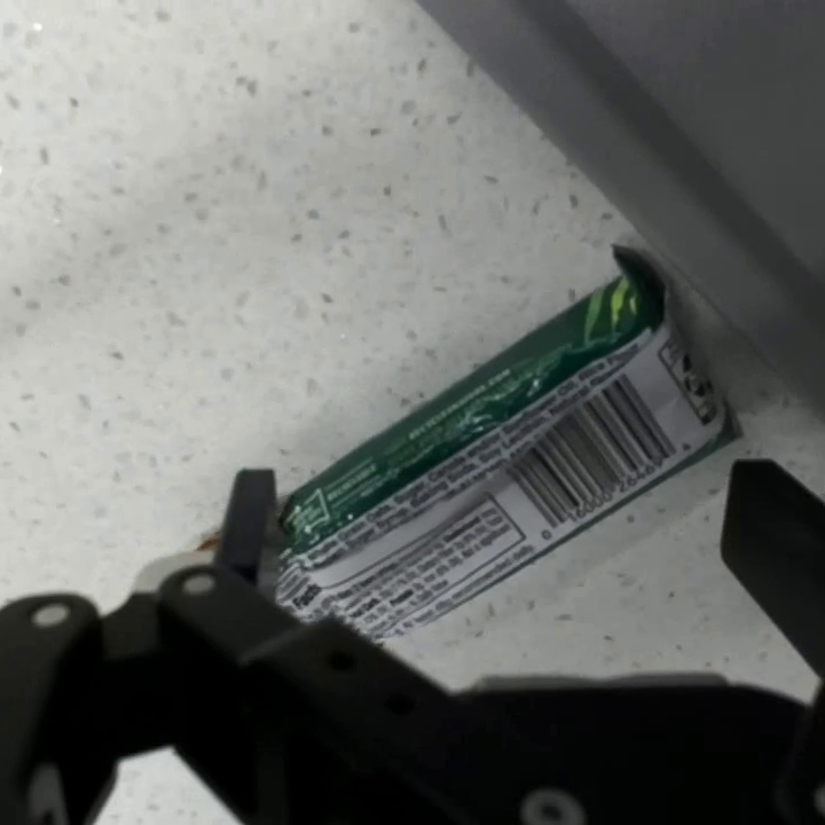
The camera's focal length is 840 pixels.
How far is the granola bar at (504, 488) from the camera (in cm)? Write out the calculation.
Real span ≈ 4.4 cm
Opposite edges: (441, 393), (547, 552)
Span in pixels = √((547 - 441)² + (552 - 393)²) = 191 px
Depth = focal length × real span / span in pixels = 840 × 4.4 / 191 = 19.4 cm
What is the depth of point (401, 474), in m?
0.183
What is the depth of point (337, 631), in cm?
9.5
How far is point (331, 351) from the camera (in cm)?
19.1
